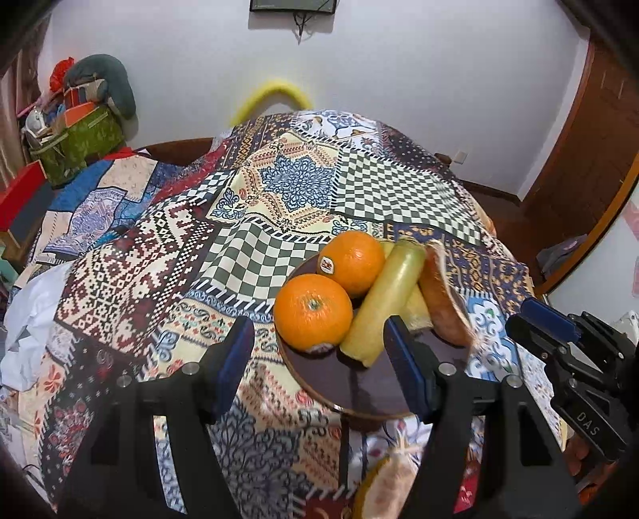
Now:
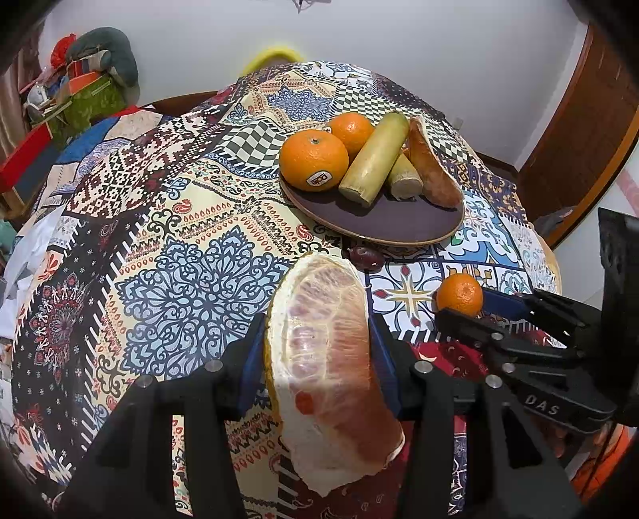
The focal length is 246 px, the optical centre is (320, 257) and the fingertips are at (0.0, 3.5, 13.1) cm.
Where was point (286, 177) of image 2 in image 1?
[283, 337]
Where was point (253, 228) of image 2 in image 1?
[251, 399]
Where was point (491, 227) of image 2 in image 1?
[497, 347]
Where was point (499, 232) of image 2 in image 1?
[505, 350]
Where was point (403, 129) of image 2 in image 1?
[419, 267]
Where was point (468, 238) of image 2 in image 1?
[472, 370]
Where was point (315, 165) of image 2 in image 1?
[314, 338]
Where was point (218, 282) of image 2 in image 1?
[226, 455]
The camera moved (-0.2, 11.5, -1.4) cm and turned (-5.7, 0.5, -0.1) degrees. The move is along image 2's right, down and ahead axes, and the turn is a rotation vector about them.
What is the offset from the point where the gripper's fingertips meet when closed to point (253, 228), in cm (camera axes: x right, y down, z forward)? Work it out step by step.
In image 1: (251, 399)
Lens distortion: too large to triangulate
Estimated depth ≈ 18.5 cm
Right of the camera ≈ -5.2 cm
Down from the camera ≈ -2.2 cm
Offset = (right, down, depth) − fingertips = (-5.2, -2.2, 18.5) − (0.0, 3.5, 13.1) = (-5.2, -5.7, 5.4) cm
Between the fingers? no
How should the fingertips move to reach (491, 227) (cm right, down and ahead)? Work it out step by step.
In image 1: (497, 347)
Lens distortion: too large to triangulate
Estimated depth ≈ 23.5 cm
Right of the camera ≈ 19.9 cm
Down from the camera ≈ -3.5 cm
Offset = (right, down, depth) − fingertips = (19.9, -3.5, 23.5) − (0.0, 3.5, 13.1) = (19.9, -7.0, 10.4) cm
Between the fingers? no
